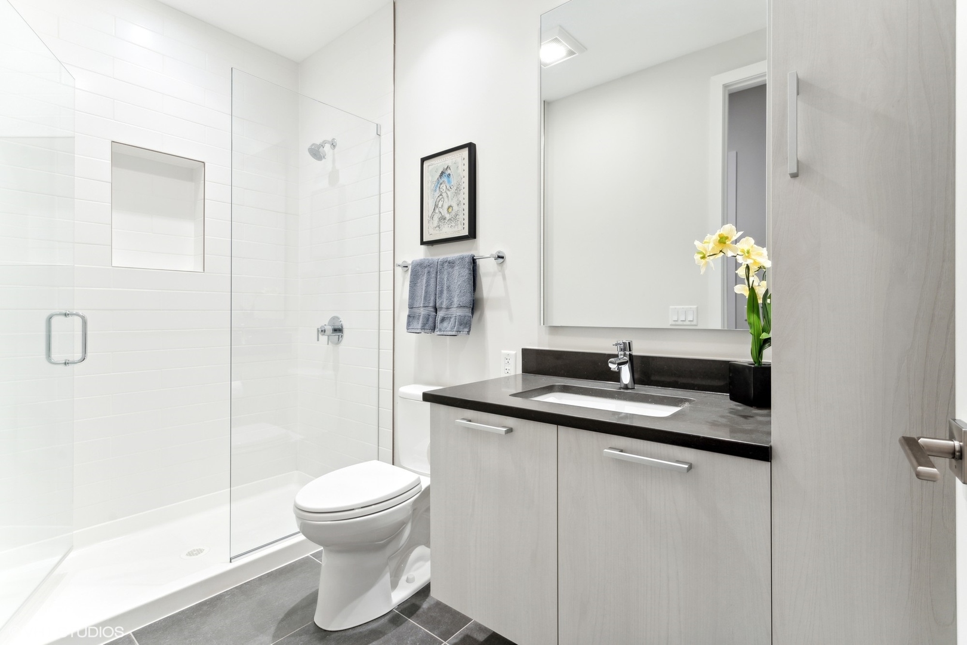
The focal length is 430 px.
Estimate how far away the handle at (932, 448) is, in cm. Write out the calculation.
Endpoints: (898, 442), (966, 442)
Physical size ≈ 7.9 cm
Size in pixels = 966 − 898 = 68 px
Depth = focal length × physical size / size in pixels = 430 × 7.9 / 68 = 50.0 cm
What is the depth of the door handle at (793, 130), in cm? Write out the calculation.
Endpoints: (791, 71), (792, 177)
Physical size ≈ 17.5 cm
Size in pixels = √((792 − 791)² + (177 − 71)²) = 106 px
Depth = focal length × physical size / size in pixels = 430 × 17.5 / 106 = 71.0 cm
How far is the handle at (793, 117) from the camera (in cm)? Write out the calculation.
Endpoints: (792, 71), (792, 177)
Physical size ≈ 17.5 cm
Size in pixels = 177 − 71 = 106 px
Depth = focal length × physical size / size in pixels = 430 × 17.5 / 106 = 71.0 cm
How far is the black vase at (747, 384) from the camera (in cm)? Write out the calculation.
Endpoints: (750, 363), (750, 406)
Physical size ≈ 11.6 cm
Size in pixels = 406 − 363 = 43 px
Depth = focal length × physical size / size in pixels = 430 × 11.6 / 43 = 116.0 cm
